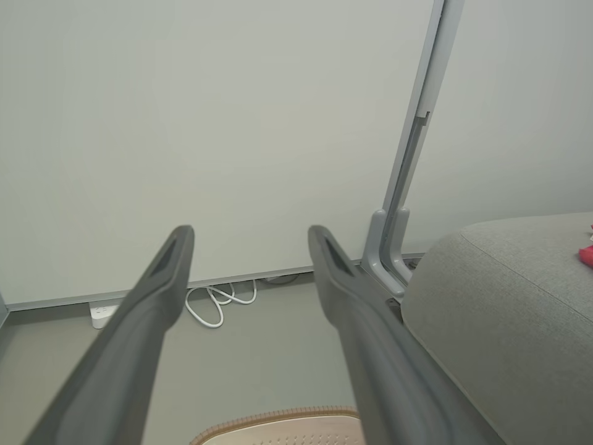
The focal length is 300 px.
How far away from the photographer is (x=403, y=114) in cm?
74.3

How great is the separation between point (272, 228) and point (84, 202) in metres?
0.419

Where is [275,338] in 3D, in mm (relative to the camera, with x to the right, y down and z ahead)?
(-51, 278, 726)

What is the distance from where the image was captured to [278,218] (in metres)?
0.748

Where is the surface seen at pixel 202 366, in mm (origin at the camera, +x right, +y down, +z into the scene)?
(-199, 309, 631)

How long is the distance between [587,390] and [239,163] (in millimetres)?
625

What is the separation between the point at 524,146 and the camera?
3.115 feet

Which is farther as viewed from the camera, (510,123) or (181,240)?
(510,123)

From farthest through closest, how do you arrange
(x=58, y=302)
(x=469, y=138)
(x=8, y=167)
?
(x=469, y=138), (x=58, y=302), (x=8, y=167)

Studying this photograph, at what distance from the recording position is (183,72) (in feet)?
1.709

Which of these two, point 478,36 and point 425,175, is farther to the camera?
point 425,175

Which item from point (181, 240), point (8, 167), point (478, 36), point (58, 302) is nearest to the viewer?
point (181, 240)

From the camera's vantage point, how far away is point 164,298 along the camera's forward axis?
0.077m

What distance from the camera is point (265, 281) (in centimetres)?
89.8

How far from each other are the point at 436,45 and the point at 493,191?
521mm

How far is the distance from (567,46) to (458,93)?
1.196 feet

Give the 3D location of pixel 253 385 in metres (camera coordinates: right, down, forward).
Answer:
(-0.087, 0.334, 0.613)

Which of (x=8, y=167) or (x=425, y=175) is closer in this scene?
(x=8, y=167)

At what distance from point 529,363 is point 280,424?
13.63 inches

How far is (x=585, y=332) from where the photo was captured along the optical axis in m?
0.388

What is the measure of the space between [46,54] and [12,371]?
2.038 feet

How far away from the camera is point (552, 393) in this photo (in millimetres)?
403

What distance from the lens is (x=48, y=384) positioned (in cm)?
53.4
